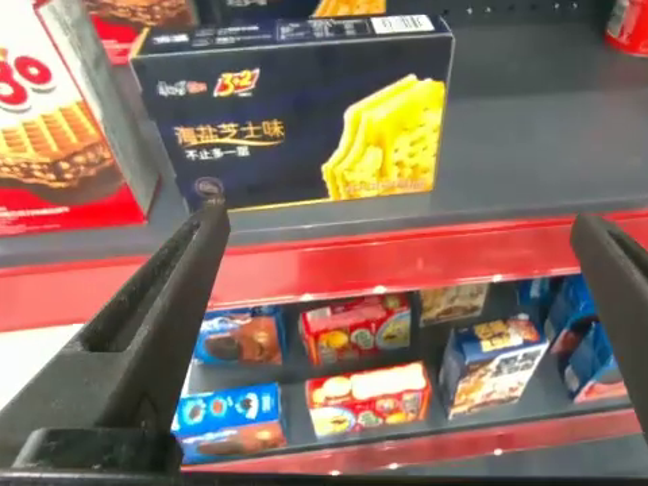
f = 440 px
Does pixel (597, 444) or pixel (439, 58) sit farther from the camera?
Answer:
pixel (597, 444)
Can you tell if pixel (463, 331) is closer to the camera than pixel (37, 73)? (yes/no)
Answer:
no
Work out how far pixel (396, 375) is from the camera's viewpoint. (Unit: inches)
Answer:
19.8
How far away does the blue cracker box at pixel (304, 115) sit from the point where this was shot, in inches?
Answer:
9.2
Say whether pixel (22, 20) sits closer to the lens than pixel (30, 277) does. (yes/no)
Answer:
yes
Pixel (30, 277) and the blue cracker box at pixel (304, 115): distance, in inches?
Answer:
7.0
